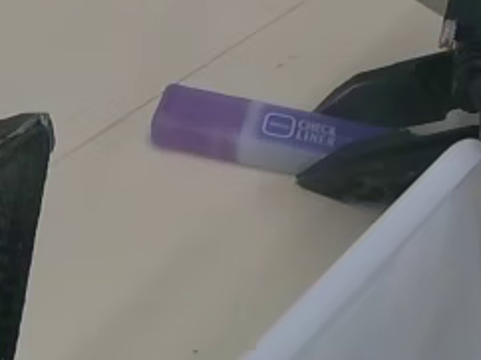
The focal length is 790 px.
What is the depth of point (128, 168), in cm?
29.5
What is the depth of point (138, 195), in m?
0.28
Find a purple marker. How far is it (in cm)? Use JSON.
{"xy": [197, 122], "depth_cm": 30.0}
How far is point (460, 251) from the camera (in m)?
0.18
